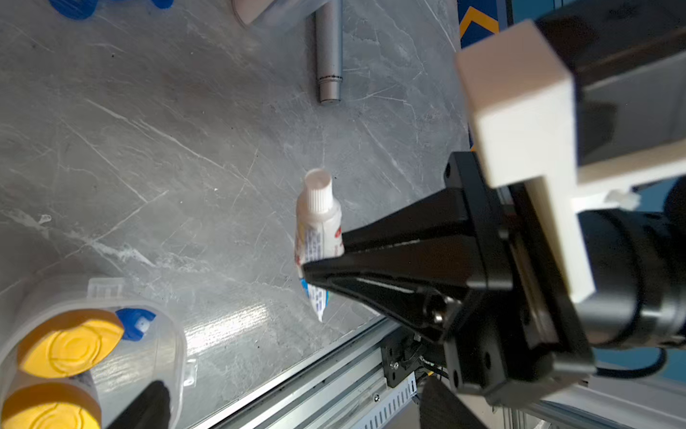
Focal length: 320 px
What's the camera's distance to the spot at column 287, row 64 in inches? Approximately 14.6 inches.
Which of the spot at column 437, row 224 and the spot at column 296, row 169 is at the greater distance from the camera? Probably the spot at column 296, row 169.
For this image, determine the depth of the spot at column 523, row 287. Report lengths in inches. Depth: 5.5 inches.
